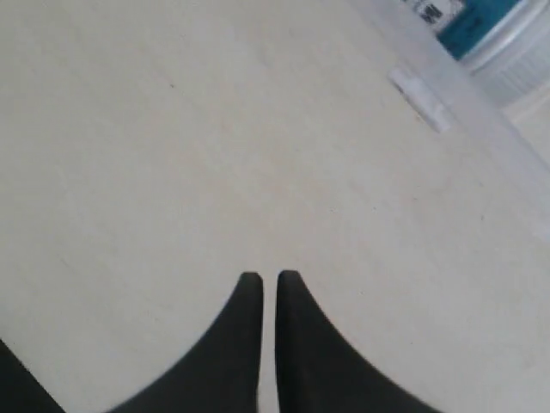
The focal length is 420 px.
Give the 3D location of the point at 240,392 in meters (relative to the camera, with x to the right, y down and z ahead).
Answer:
(-0.005, 0.030, 0.063)

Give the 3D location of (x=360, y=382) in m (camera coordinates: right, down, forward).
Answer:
(0.014, 0.031, 0.067)

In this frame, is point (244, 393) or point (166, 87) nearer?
point (244, 393)

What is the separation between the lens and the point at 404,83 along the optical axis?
0.30 meters

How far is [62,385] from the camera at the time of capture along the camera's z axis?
34.0 cm

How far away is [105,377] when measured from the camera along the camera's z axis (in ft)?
1.11

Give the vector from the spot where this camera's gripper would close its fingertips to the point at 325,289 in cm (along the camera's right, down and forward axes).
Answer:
(3.9, 4.4, 19.9)

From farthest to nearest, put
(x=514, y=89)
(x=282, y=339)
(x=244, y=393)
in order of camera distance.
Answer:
(x=514, y=89) → (x=282, y=339) → (x=244, y=393)

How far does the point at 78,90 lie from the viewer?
0.32 metres

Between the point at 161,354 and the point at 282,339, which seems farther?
the point at 161,354

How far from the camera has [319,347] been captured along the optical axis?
0.259ft

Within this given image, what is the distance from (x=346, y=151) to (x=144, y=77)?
0.16 meters

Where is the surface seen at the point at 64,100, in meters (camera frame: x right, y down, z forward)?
(-0.157, -0.066, 0.322)

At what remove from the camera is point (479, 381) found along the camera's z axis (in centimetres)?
31.6

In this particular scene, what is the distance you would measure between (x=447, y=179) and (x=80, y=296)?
0.955ft

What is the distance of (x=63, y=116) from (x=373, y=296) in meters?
0.27

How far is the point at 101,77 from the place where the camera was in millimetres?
318

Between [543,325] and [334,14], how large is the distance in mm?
270

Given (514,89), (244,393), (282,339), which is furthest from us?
(514,89)

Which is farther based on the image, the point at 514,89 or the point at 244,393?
the point at 514,89

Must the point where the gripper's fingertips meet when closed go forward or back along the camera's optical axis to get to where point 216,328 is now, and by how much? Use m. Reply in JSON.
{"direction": "back", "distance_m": 0.035}

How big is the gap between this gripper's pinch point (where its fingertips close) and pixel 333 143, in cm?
20.5

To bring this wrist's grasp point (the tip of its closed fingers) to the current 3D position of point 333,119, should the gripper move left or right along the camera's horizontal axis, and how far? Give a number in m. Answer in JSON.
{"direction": "right", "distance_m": 0.044}

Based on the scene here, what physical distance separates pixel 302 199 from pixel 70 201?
17.7 cm

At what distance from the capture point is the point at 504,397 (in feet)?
1.04

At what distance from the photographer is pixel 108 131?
32.1 centimetres

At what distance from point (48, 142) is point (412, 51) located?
27.7 cm
